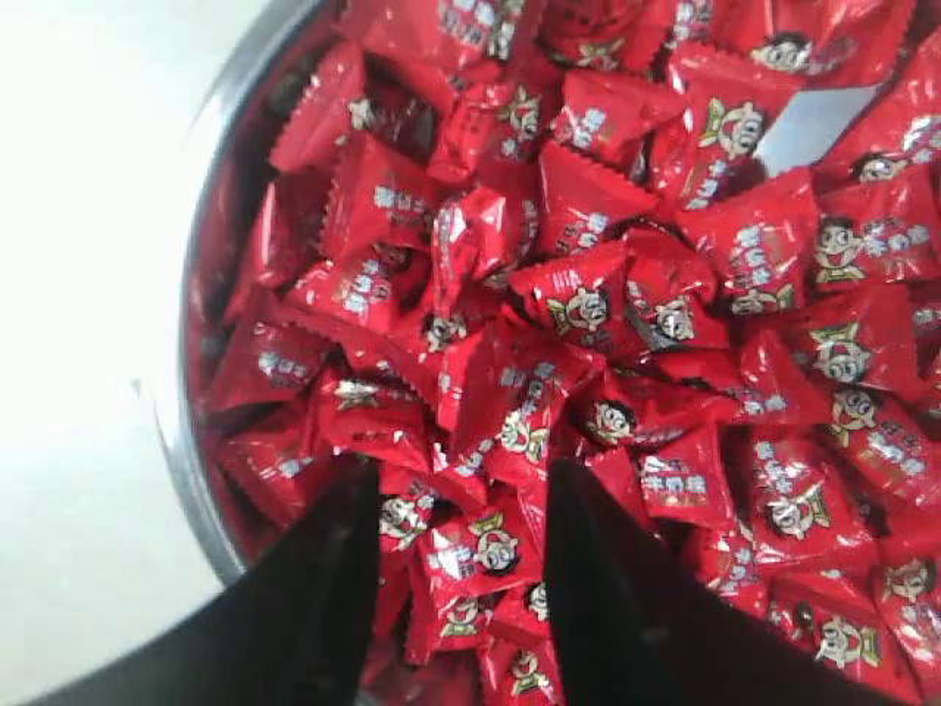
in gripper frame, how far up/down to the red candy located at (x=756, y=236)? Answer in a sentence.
The gripper's vertical error to the red candy located at (x=756, y=236), expressed in its own frame, is 3.1 centimeters up.
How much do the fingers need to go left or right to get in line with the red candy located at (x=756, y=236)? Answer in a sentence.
Compared with the fingertips, the red candy located at (x=756, y=236) sits off to the side by 7.0 centimeters to the right.
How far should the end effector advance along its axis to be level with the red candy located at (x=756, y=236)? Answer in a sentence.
In the pointing direction, the distance still to close between the jaws and the red candy located at (x=756, y=236) is 6.6 centimeters.
